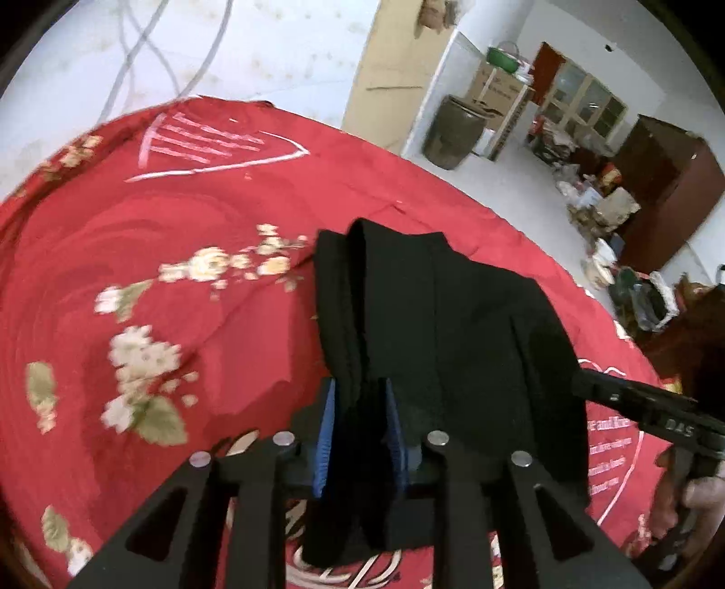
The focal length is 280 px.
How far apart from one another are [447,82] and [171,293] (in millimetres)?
1898

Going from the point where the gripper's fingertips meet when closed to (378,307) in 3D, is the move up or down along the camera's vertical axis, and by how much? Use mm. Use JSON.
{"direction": "up", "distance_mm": 37}

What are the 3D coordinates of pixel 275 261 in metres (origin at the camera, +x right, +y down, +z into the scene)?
(-0.059, -0.036, 0.193)

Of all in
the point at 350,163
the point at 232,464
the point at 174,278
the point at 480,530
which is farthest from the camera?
the point at 350,163

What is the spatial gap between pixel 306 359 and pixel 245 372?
0.122ft

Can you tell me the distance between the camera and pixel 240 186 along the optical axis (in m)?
0.225

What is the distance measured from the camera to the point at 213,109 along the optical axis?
0.914 ft

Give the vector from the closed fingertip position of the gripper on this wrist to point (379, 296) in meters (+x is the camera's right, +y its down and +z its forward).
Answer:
(0.011, -0.043, 0.018)

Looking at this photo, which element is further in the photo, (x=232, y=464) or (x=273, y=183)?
(x=273, y=183)

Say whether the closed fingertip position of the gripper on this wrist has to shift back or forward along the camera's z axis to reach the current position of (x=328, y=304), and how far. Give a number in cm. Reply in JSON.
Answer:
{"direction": "forward", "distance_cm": 2.8}

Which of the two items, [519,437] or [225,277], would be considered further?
[225,277]

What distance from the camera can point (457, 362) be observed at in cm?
15.8

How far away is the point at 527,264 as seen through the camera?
12.00 inches

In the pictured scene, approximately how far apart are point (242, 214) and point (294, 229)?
48 mm

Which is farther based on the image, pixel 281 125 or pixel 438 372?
pixel 281 125

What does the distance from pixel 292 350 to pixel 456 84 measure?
2.134 meters

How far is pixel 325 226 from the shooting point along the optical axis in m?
0.223

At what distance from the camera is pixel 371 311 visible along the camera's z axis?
144mm

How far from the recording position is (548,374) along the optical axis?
160mm

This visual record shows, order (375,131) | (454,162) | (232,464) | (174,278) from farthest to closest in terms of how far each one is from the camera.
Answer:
(454,162), (375,131), (174,278), (232,464)

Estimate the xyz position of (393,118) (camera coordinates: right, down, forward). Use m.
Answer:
(0.157, -0.861, 1.026)

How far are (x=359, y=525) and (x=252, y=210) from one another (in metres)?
0.233

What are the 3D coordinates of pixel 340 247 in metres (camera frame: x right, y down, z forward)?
(-0.012, -0.042, 0.182)

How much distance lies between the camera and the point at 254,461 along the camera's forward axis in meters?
0.066

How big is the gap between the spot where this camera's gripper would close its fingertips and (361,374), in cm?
0.6

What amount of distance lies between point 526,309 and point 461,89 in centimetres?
234.0

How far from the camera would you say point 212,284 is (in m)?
0.171
